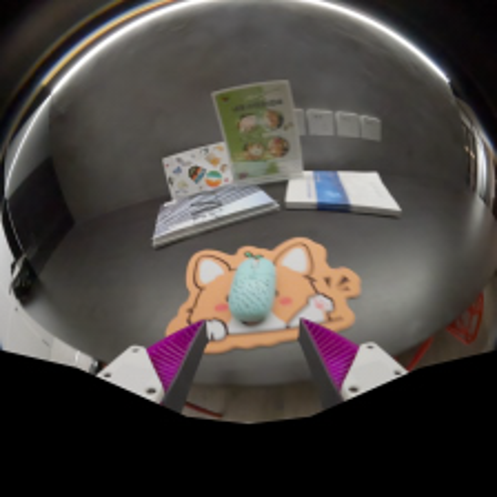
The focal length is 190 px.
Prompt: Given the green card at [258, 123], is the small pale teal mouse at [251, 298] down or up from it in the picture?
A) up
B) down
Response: B) down

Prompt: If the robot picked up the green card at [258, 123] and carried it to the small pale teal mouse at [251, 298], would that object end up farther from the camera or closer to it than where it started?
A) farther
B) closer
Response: B) closer

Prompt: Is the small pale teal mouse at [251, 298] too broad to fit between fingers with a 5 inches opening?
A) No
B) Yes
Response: A) No

